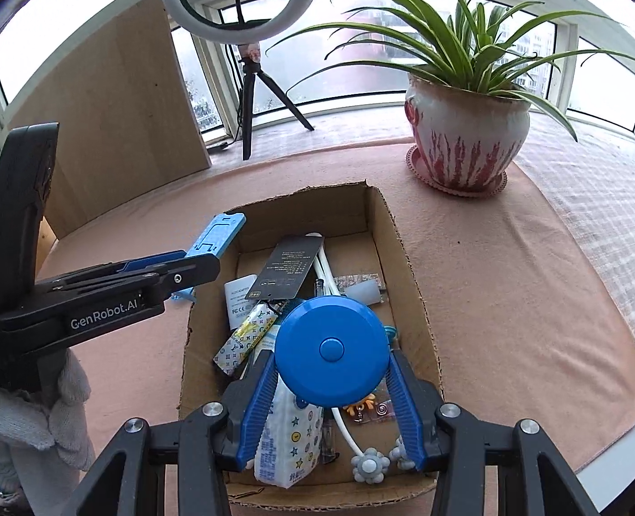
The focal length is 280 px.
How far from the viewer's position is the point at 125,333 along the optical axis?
0.28 metres

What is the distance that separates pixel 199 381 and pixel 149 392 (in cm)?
10.9

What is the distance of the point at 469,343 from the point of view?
0.21m

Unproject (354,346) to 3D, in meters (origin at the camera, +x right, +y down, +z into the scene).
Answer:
(0.015, 0.035, 0.104)

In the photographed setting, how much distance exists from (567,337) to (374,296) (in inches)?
8.18

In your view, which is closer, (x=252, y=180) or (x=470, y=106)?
(x=470, y=106)

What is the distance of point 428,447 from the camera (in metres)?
0.06

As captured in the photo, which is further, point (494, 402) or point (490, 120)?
point (490, 120)

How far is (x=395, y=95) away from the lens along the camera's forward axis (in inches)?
22.04

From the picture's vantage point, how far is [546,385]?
16.2cm

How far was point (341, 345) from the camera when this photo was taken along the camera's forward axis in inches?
4.10

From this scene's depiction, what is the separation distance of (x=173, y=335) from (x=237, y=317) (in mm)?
101

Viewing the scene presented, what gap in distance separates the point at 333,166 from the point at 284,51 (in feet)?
1.07

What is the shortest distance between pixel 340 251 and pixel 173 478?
28.8 centimetres

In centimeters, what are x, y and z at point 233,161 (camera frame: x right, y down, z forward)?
(-16.2, -18.8, 49.7)

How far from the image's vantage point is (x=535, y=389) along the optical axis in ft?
0.54

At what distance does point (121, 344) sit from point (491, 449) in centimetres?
37.6

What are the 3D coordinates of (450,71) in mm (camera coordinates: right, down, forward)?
(136, -203, 221)

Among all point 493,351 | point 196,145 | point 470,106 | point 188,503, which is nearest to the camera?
point 188,503

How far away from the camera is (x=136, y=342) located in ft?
0.89

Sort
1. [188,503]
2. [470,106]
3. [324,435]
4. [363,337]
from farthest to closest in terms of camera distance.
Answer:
[470,106] → [324,435] → [363,337] → [188,503]

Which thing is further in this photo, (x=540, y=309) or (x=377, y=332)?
(x=540, y=309)

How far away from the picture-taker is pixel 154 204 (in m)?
0.46
